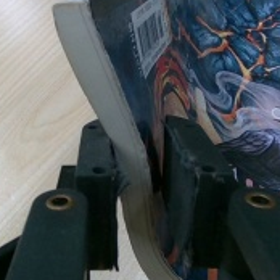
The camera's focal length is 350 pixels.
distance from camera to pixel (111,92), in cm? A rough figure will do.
8 cm
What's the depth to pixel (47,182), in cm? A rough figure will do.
20 cm
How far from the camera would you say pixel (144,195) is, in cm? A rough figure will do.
9 cm
